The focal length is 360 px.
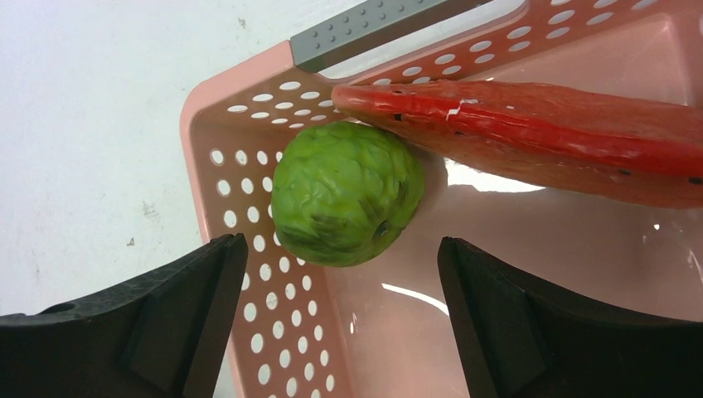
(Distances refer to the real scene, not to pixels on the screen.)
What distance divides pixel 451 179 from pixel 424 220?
0.03 metres

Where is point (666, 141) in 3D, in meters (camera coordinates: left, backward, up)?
(-0.092, -0.102, 0.016)

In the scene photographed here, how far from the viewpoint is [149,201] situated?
29.5cm

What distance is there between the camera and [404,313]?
20.7cm

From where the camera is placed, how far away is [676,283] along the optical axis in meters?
0.15

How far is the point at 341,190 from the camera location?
0.14 meters

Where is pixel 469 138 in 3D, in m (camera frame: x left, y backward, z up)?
(-0.049, -0.145, 0.024)

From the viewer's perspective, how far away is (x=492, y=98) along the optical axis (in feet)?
0.45

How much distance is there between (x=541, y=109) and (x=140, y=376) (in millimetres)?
143

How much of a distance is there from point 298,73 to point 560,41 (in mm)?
115

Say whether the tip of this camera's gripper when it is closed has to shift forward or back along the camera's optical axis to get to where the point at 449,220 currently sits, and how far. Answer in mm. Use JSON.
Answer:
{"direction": "forward", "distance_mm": 43}

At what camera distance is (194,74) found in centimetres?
26.4

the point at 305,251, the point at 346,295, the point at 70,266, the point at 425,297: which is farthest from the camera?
the point at 70,266

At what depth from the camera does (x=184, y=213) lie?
279 mm

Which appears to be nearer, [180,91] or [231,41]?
[231,41]

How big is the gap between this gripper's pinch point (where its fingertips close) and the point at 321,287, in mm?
80

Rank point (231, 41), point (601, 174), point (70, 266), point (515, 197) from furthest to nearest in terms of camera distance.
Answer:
point (70, 266)
point (231, 41)
point (515, 197)
point (601, 174)

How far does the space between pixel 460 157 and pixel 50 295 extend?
0.43 meters

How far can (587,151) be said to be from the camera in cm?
11.3

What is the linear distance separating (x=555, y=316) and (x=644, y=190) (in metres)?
0.08

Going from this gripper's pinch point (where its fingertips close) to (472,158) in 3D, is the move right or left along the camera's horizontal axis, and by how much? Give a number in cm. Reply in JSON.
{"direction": "right", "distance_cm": 6.0}

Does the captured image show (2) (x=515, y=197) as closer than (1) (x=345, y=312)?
Yes

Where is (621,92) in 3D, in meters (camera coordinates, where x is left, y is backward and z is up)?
(-0.119, -0.156, 0.046)

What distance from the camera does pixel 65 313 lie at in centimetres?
6.7

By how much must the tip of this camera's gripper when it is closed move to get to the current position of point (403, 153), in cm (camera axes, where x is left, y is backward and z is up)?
(-2.7, -0.8, 3.8)

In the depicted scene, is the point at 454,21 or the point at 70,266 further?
the point at 70,266

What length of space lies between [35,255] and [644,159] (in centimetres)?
50.7
